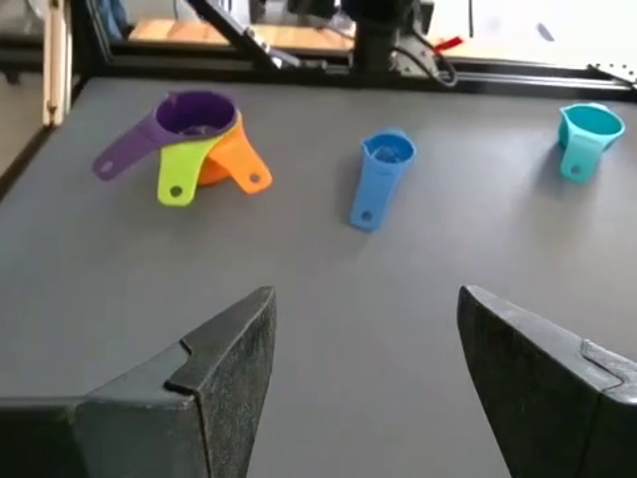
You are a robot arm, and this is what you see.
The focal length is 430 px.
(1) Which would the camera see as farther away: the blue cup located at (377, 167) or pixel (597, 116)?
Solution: Pixel (597, 116)
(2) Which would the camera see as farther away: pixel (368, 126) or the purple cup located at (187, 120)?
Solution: Pixel (368, 126)
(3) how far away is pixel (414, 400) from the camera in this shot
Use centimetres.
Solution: Approx. 28.9 cm
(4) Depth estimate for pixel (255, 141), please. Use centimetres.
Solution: Approx. 47.7 cm
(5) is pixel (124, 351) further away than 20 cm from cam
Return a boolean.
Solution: True
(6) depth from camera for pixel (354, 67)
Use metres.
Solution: Approx. 0.558 m
